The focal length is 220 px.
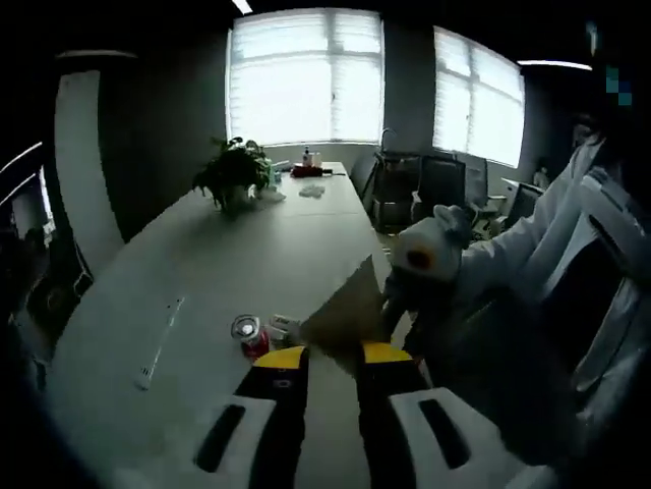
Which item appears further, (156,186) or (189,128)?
(156,186)

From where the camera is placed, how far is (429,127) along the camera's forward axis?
205.8 cm

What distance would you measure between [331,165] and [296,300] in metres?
1.491

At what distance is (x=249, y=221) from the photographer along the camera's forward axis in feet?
2.789

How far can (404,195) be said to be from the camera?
85.60 inches

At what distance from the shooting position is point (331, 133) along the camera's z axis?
220.4cm

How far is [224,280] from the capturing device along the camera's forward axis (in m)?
0.544

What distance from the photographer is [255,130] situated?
6.959 feet

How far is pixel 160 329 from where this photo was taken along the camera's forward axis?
0.378 m

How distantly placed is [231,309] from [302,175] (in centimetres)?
116.2

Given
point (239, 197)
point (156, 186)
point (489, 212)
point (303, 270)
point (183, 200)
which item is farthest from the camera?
point (156, 186)

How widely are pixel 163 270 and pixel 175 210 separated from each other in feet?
2.127

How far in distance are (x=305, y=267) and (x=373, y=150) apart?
210.8 centimetres

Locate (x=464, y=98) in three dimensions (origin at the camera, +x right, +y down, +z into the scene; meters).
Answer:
(1.758, -1.899, 1.889)

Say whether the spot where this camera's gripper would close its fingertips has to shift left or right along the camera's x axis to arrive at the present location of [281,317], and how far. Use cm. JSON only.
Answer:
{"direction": "left", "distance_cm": 9.6}

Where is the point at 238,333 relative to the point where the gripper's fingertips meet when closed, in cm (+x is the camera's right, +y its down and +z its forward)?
(-10.9, 5.9, 10.7)

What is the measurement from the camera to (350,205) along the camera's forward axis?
972mm

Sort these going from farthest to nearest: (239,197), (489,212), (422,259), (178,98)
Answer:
(178,98)
(489,212)
(239,197)
(422,259)

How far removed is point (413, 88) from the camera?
1.812 meters

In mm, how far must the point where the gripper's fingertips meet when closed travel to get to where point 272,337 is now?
303

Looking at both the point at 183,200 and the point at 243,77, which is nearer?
the point at 183,200

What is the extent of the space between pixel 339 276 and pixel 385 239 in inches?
65.46

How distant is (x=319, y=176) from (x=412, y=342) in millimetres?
1361

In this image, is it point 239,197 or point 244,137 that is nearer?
point 239,197

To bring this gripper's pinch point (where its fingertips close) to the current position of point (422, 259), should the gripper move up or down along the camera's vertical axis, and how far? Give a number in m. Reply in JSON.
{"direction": "up", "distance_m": 0.036}

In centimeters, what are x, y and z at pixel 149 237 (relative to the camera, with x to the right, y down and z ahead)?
(-86.7, -3.1, 76.1)

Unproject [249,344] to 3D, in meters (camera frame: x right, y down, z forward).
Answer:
(-0.103, 0.130, 0.242)
